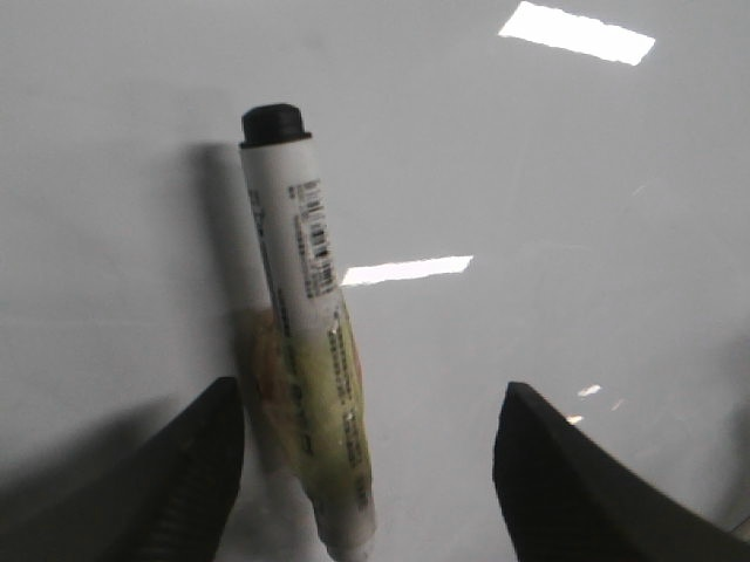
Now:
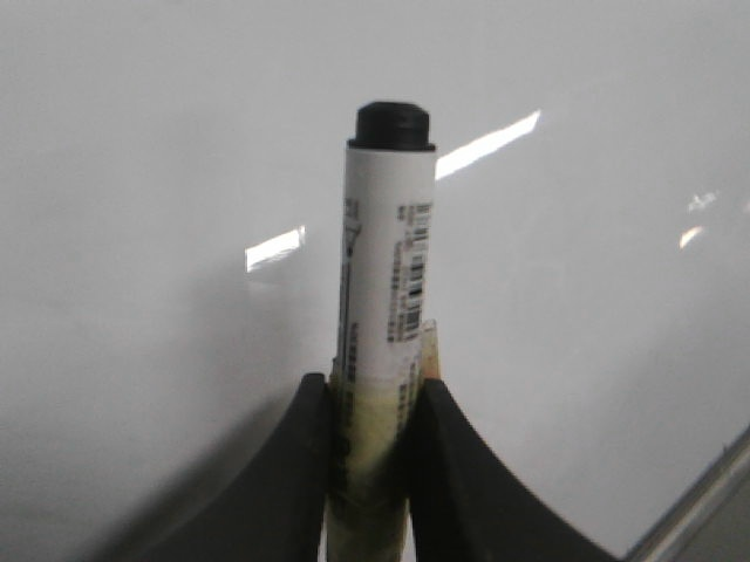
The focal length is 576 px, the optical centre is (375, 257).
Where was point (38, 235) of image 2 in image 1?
[127, 194]
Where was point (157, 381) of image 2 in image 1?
[162, 372]
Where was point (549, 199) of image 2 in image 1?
[528, 336]
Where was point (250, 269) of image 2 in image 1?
hidden
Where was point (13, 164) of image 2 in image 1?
[137, 124]
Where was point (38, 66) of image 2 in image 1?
[196, 53]
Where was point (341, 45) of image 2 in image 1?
[425, 141]
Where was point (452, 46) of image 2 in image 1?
[502, 179]
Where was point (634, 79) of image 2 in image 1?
[616, 263]
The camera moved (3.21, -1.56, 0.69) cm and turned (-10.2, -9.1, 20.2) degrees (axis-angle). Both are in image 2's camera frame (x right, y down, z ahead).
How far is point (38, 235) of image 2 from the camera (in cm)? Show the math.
Same point in image 1: (127, 194)
Lens distortion: small
Corrected for the turn = (127, 194) rotated by (10.2, 9.1, -20.2) degrees = (200, 168)
Shift in x = 200 - 38 = 162 px
Pixels from centre = 200 - 375 = -175 px
Depth = (focal length · move right - pixels from centre · move ahead) / shift = (576 · 3.21 - (-175) · 0.69) / 162 = (1848.96 - (-120.75)) / 162 = 1969.71 / 162 = 12.2 cm
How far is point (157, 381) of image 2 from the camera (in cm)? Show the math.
Same point in image 1: (162, 372)
Lens distortion: small
Corrected for the turn = (162, 372) rotated by (10.2, 9.1, -20.2) degrees = (295, 314)
Shift in x = 295 - 157 = 138 px
Pixels from centre = 295 - 375 = -80 px
Depth = (focal length · move right - pixels from centre · move ahead) / shift = (576 · 3.21 - (-80) · 0.69) / 138 = (1848.96 - (-55.2)) / 138 = 1904.16 / 138 = 13.8 cm
